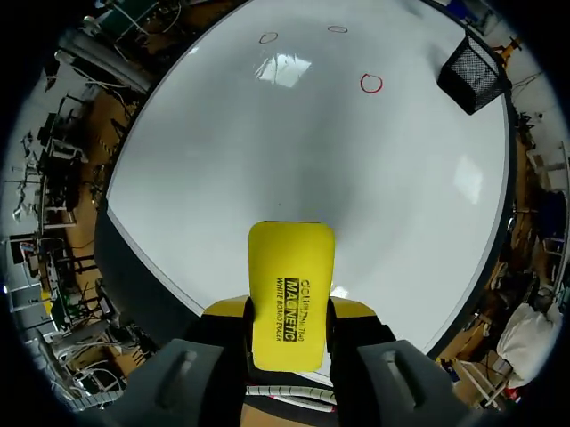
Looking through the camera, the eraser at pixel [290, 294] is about 92 mm away.
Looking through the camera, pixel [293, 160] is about 181 mm away.
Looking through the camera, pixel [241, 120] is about 188 mm away.
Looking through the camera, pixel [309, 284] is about 93 mm away.
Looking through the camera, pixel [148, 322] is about 220 mm away.
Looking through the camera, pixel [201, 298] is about 199 mm away.
